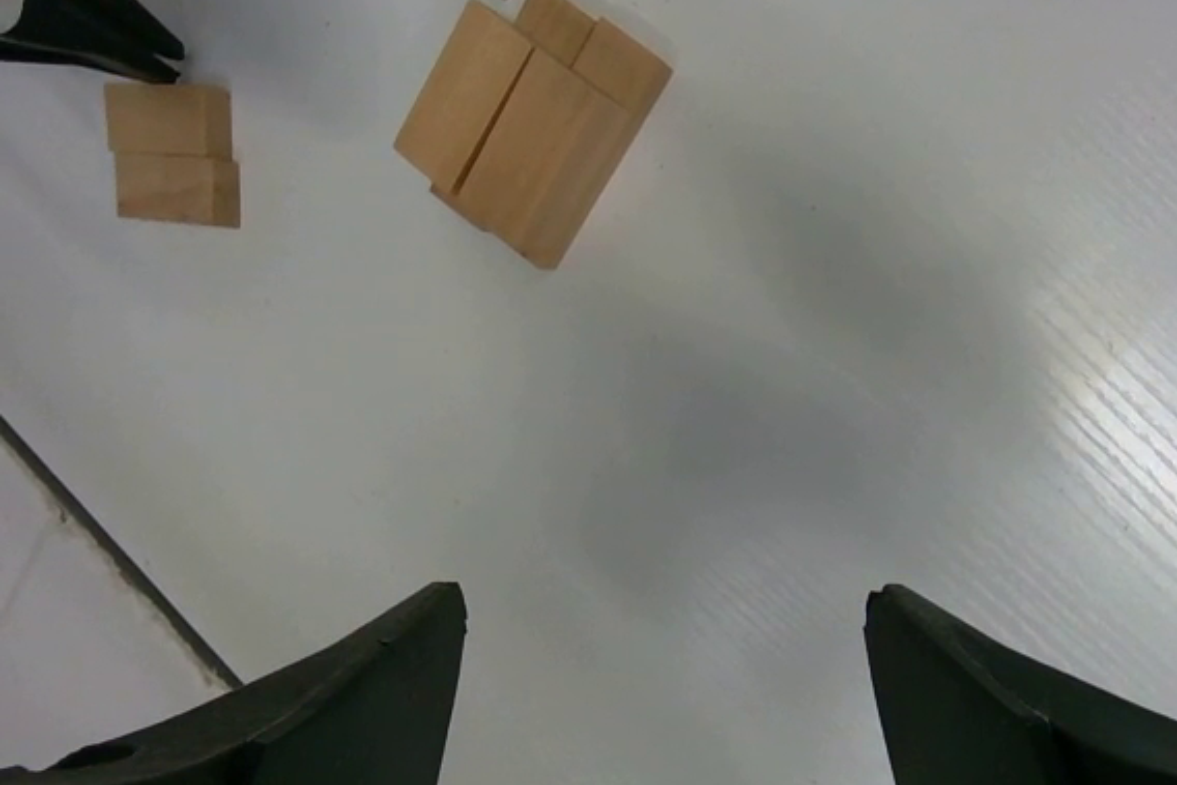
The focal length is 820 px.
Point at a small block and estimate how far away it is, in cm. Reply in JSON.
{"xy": [162, 189], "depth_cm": 31.2}
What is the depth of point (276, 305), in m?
0.321
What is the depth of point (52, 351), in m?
0.365
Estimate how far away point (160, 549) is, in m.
0.368
